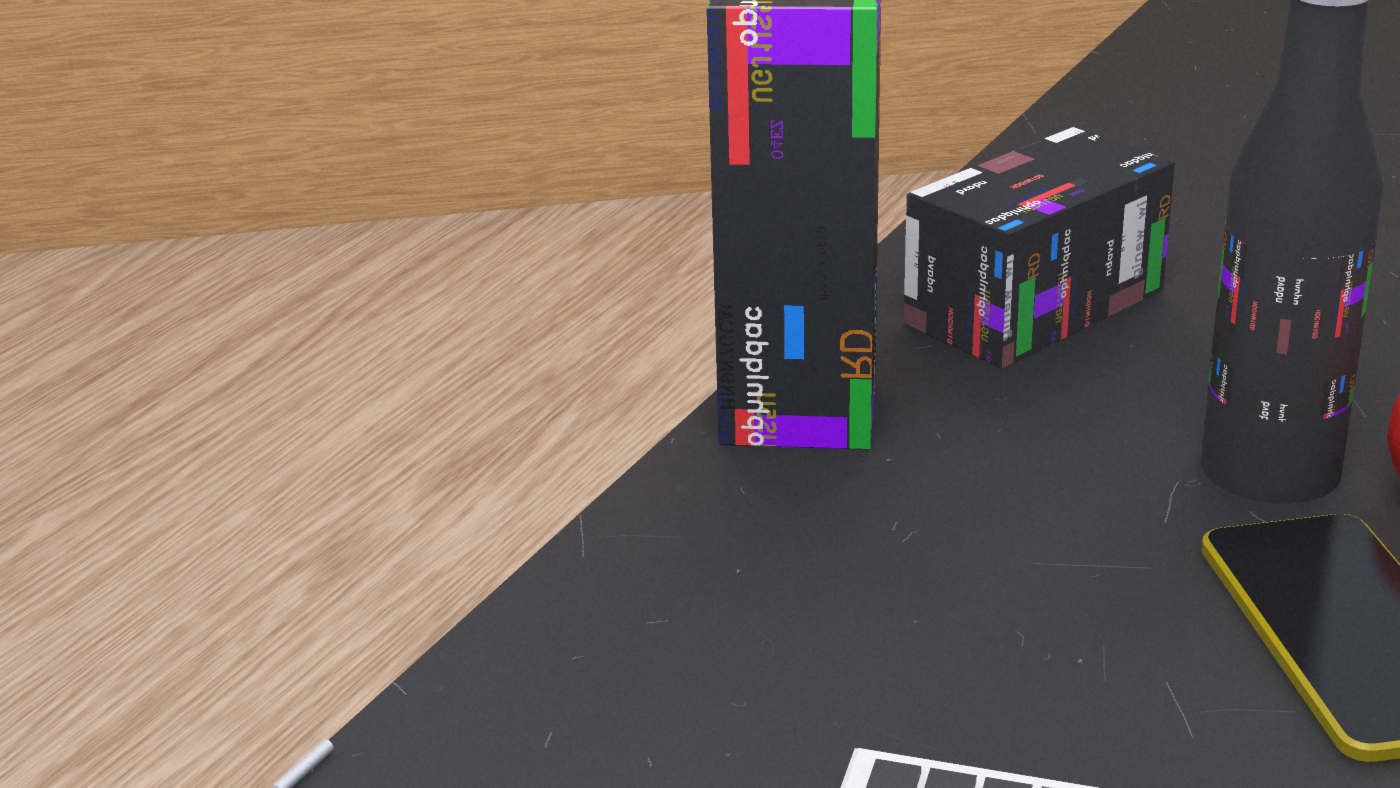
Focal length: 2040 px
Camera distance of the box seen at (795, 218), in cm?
86.3

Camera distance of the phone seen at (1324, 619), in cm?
77.9

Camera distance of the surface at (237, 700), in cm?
219.0

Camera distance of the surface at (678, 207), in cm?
329.9

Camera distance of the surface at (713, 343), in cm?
288.1

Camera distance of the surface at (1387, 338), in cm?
99.4

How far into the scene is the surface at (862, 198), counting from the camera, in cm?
85.5

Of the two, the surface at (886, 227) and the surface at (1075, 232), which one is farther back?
surface at (886, 227)

